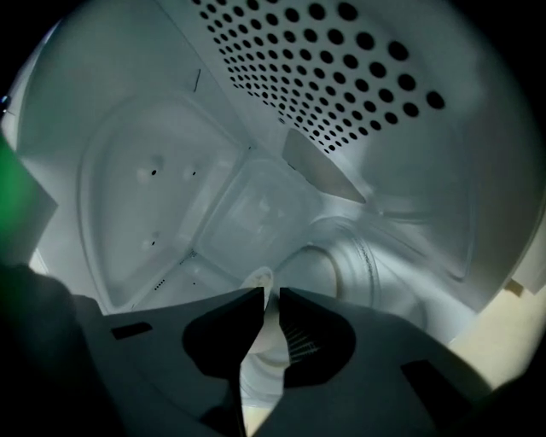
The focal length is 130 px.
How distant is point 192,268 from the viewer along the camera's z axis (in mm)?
269

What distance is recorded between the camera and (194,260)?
0.283 m

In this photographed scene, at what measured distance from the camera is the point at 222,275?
296mm

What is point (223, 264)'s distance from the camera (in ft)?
0.961

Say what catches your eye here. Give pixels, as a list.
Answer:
- round white bowl (333, 265)

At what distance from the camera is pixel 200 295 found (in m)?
0.239

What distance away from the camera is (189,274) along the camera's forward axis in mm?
255

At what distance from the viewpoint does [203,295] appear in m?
0.244
